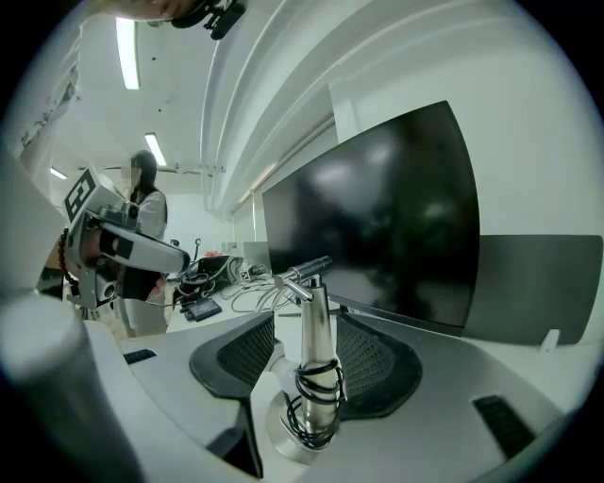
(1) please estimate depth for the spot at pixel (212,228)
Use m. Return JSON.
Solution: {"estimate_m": 3.287}
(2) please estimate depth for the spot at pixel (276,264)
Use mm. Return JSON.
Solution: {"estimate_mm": 552}
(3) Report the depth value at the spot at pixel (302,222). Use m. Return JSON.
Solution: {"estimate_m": 0.389}
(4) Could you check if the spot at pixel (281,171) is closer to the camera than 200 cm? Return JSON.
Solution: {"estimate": true}
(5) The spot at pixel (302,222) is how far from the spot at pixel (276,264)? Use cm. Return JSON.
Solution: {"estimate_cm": 24.3}
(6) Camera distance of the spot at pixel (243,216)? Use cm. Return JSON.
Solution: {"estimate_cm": 250.9}
